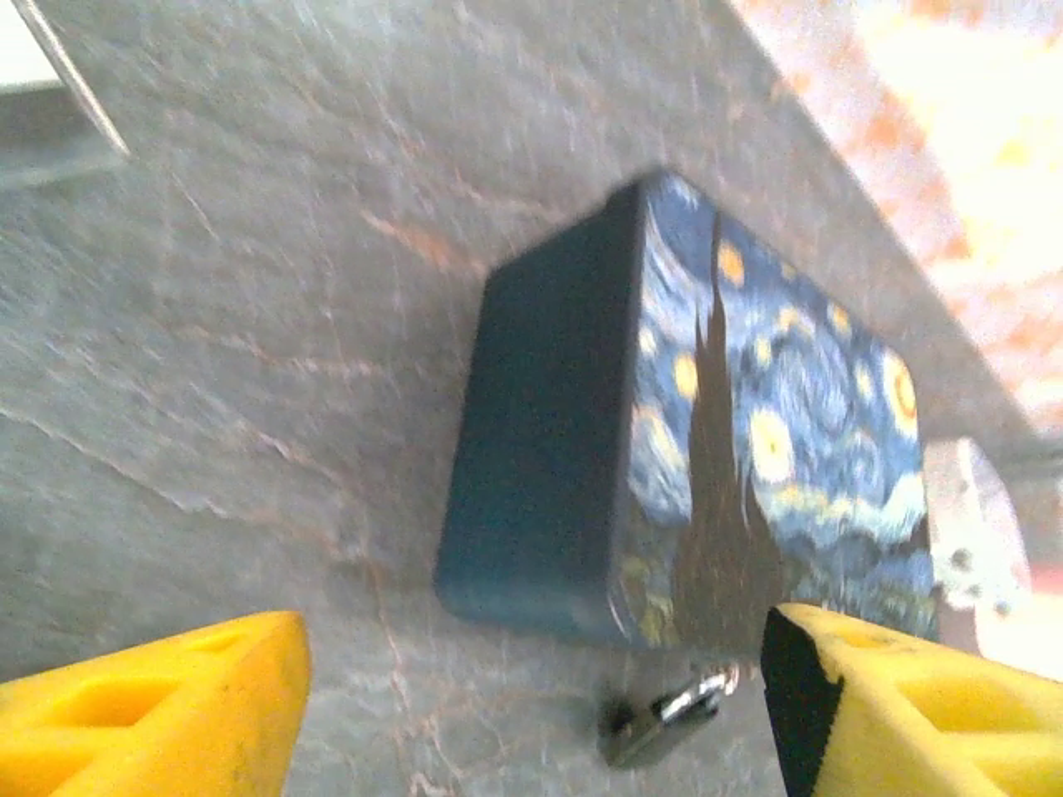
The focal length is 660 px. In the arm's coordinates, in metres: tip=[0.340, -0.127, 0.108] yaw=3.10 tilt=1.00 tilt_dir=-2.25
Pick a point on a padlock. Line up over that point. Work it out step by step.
Padlock: pixel (661, 724)
Going straight down, the gripper lands at: (274, 624)
Gap right in the picture ≈ 0.113 m
Gap up in the picture ≈ -0.032 m
Picture right, in the arm's axes = (cos(yaw), sin(yaw)) = (cos(3.10), sin(3.10)) = (-0.999, 0.042)
Picture up, in the arm's axes = (-sin(yaw), cos(yaw)) = (-0.042, -0.999)
Move = gap right × picture right + gap up × picture up = 0.113 × (-0.999, 0.042) + (-0.032) × (-0.042, -0.999) = (-0.112, 0.037) m
Goal = tip + move = (0.340, -0.127) + (-0.112, 0.037) = (0.228, -0.090) m
Distance to move = √((-0.112)² + 0.037²) = 0.118 m
Lined up before the move (within 0.02 m)? 0.118 ≥ 0.02, so no
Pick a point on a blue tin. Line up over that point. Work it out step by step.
Blue tin: pixel (666, 432)
Going straight down, the gripper lands at: (274, 624)
Gap right in the picture ≈ 0.061 m
Gap up in the picture ≈ 0.044 m
Picture right, in the arm's axes = (cos(yaw), sin(yaw)) = (cos(3.10), sin(3.10)) = (-0.999, 0.042)
Picture up, in the arm's axes = (-sin(yaw), cos(yaw)) = (-0.042, -0.999)
Move = gap right × picture right + gap up × picture up = 0.061 × (-0.999, 0.042) + 0.044 × (-0.042, -0.999) = (-0.063, -0.041) m
Goal = tip + move = (0.340, -0.127) + (-0.063, -0.041) = (0.277, -0.168) m
Distance to move = √((-0.063)² + (-0.041)²) = 0.075 m
Lined up before the move (within 0.02 m)? 0.075 ≥ 0.02, so no
